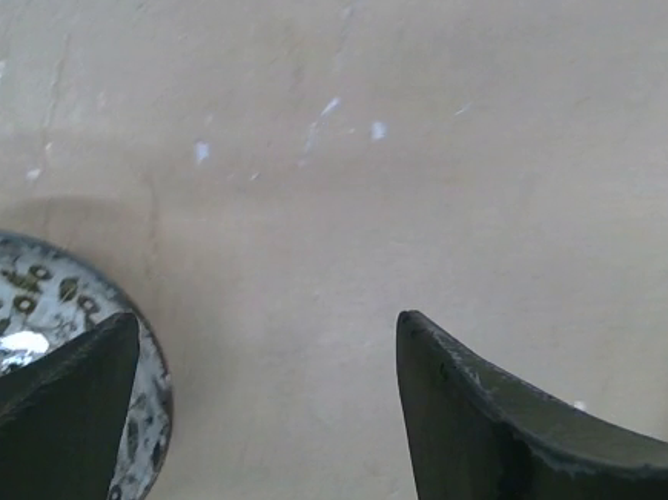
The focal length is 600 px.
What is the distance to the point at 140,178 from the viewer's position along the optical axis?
0.748ft

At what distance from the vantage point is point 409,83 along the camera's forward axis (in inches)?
9.49

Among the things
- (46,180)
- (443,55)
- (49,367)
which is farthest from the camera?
(443,55)

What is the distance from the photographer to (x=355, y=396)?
0.267 m

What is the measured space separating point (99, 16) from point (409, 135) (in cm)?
12.9

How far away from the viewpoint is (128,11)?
214 millimetres

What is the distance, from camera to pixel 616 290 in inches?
11.08

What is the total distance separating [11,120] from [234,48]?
88mm

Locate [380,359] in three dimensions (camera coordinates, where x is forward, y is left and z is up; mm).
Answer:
(265, -20, -48)

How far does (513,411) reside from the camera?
87 millimetres

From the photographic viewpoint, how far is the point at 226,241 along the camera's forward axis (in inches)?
9.45

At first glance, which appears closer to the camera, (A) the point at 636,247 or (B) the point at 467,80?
(B) the point at 467,80

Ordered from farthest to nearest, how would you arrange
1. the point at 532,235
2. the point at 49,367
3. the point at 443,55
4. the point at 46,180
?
1. the point at 532,235
2. the point at 443,55
3. the point at 46,180
4. the point at 49,367

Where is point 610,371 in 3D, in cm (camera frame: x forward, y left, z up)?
(29.0, -13.0, -5.7)

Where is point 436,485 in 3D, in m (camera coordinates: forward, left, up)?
(0.110, -0.018, -0.042)

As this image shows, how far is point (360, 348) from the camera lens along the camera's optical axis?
0.262 metres

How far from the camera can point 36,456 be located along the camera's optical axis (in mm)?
87

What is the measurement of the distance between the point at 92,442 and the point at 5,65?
162mm

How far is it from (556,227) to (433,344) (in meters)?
0.171

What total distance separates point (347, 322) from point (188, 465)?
0.305 feet

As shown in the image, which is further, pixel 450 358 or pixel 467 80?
pixel 467 80

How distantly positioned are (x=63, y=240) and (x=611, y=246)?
0.236 meters

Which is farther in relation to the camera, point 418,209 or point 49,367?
point 418,209
